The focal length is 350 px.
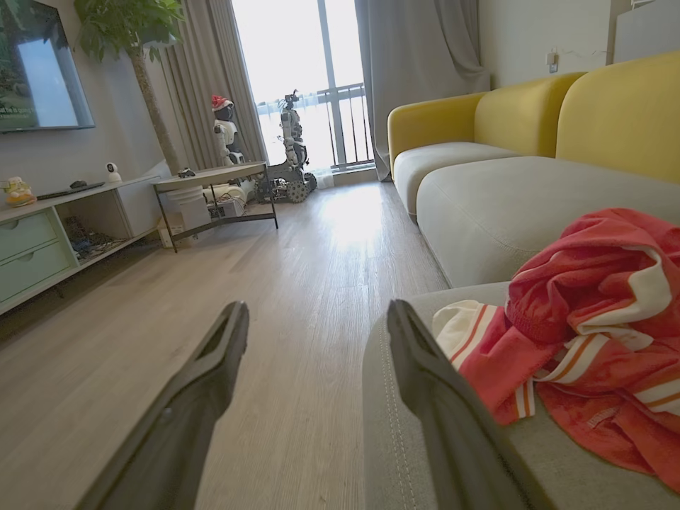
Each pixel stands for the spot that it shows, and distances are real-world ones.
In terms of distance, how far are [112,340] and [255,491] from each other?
36.98 inches

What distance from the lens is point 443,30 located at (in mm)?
3194

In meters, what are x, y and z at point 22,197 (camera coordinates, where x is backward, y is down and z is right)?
(-1.674, -0.296, -1.647)

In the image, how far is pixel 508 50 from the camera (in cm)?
262.6

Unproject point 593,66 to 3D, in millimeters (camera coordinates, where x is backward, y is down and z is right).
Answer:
(-1685, -880, 1176)

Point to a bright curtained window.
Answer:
(302, 63)

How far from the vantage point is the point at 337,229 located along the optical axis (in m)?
2.217

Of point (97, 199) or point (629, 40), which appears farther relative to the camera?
point (97, 199)

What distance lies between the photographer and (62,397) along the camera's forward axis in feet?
3.199

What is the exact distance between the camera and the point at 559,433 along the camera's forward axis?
276 mm

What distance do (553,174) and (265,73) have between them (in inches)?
129.08

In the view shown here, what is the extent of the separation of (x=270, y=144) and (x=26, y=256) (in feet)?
8.692

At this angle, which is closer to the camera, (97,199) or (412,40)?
(97,199)

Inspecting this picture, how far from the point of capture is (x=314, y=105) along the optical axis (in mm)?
3717

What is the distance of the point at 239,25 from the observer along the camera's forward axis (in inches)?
134.65

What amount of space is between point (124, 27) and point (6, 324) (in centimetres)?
222.5

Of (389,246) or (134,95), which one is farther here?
(134,95)

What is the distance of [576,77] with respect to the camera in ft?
5.038
